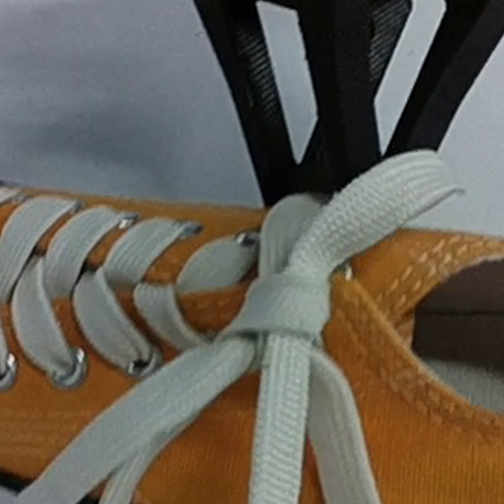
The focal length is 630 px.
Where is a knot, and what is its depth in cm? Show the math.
Pixel: (287, 302)
Edge pixels: (244, 303), (329, 307)
Span in the image = √((329 − 244)² + (307 − 303)²) = 85 px
Real span ≈ 1.4 cm
Distance = focal length × real span ÷ span in the image = 630 × 1.4 ÷ 85 = 10.4 cm
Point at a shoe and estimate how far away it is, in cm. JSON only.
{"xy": [110, 372], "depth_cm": 12.9}
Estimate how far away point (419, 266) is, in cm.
11.6
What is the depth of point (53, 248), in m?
0.13
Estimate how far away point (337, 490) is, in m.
0.11
